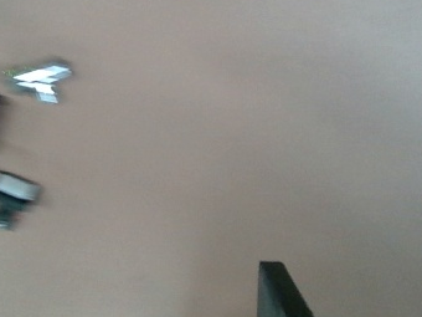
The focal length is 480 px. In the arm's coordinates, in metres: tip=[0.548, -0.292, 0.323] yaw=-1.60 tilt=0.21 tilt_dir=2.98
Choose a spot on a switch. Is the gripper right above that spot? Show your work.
Switch: at (9, 190)
Where the gripper would land: (144, 70)
Offset right in the image ≈ -0.145 m
Offset up in the image ≈ -0.123 m
Image right, in the arm's axes = (cos(yaw), sin(yaw)) = (cos(-1.60), sin(-1.60)) = (-0.029, -1.000)
Image up, in the arm's axes = (-sin(yaw), cos(yaw)) = (1.000, -0.029)
Move = offset right * image right + offset up * image up = -0.145 * (-0.029, -1.000) + (-0.123) * (1.000, -0.029) = (-0.119, 0.149) m
Goal = tip + move = (0.548, -0.292) + (-0.119, 0.149) = (0.429, -0.143) m
Distance to move = sqrt((-0.119)^2 + 0.149^2) = 0.191 m
Lined up (within 0.02 m)? 0.191 >= 0.02, so no
